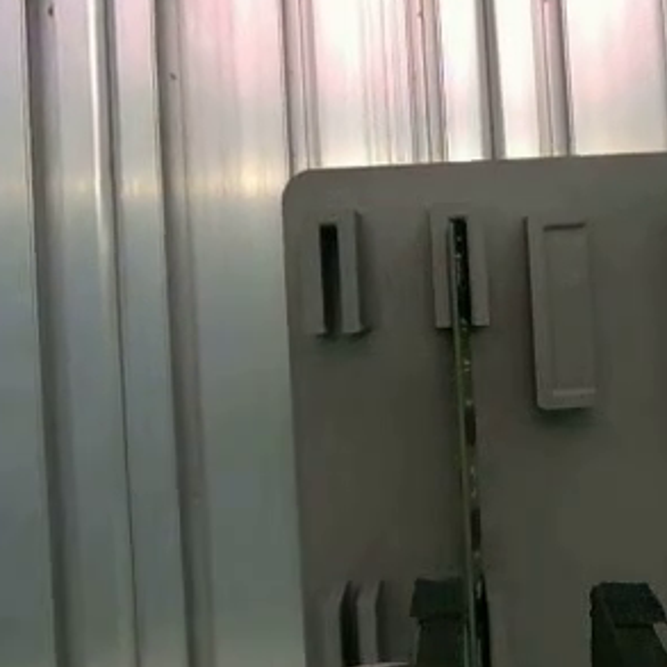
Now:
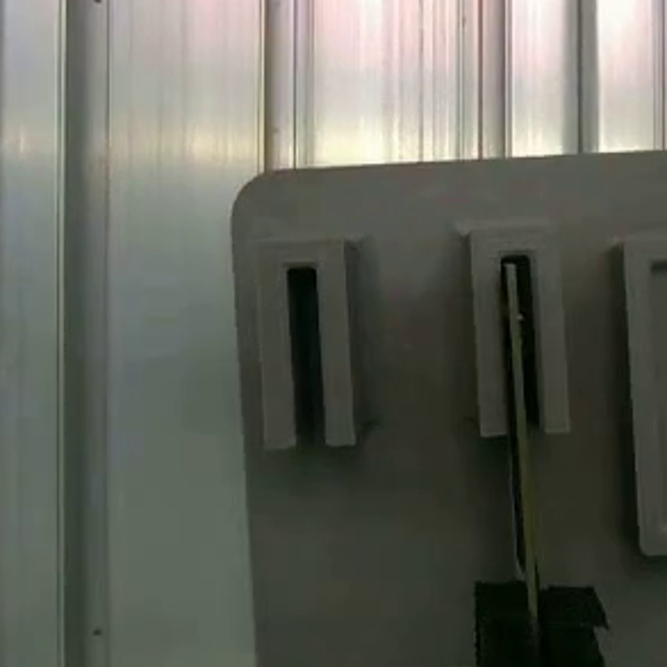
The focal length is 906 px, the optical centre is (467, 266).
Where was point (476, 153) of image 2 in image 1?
[427, 163]
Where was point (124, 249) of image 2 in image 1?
[204, 238]
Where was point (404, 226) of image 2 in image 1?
[382, 212]
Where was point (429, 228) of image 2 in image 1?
[398, 212]
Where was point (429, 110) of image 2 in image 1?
[394, 137]
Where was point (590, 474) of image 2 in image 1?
[511, 362]
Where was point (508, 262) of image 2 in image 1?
[452, 222]
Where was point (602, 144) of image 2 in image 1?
[507, 152]
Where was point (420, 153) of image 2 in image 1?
[391, 161]
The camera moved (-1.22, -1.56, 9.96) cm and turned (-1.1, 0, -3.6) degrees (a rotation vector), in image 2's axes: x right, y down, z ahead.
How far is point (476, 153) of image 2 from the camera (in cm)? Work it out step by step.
In image 1: (427, 163)
Lens distortion: small
Corrected for the turn = (427, 163) rotated by (1.1, 0, 3.6) degrees = (434, 143)
Disparity in x = 434 - 476 = -42 px
Pixels from centre = 434 - 467 = -33 px
Depth = (focal length × move right - pixels from centre × move ahead) / disparity = (906 × (-1.22) - (-33) × 9.96) / (-42) = (-1105.32 - (-328.68)) / (-42) = -776.64 / (-42) = 18.5 cm
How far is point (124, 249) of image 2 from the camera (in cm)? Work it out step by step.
In image 1: (204, 238)
Lens distortion: small
Corrected for the turn = (204, 238) rotated by (1.1, 0, 3.6) degrees = (207, 204)
Disparity in x = 207 - 124 = 83 px
Pixels from centre = 207 - 467 = -260 px
Depth = (focal length × move right - pixels from centre × move ahead) / disparity = (906 × (-1.22) - (-260) × 9.96) / 83 = (-1105.32 - (-2589.6)) / 83 = 1484.28 / 83 = 17.9 cm
